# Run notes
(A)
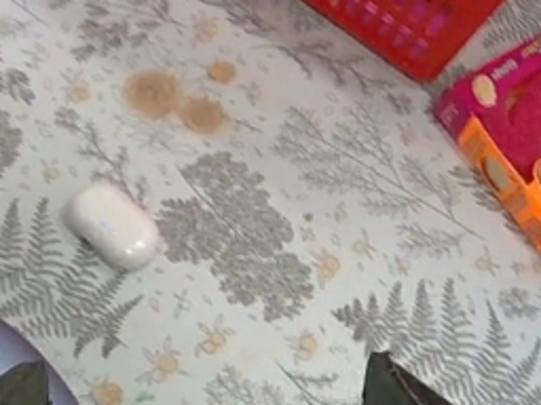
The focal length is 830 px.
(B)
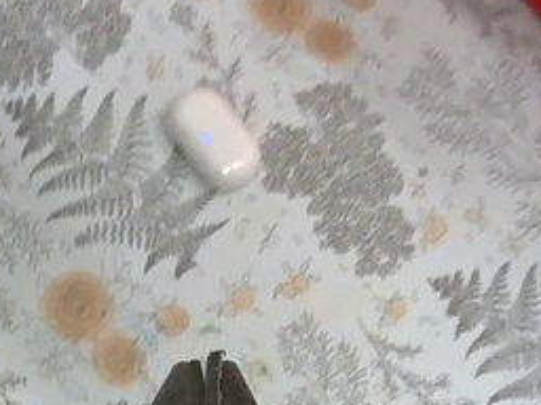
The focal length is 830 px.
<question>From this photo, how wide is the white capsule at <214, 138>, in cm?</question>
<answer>4.0</answer>
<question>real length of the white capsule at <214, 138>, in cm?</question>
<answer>6.6</answer>
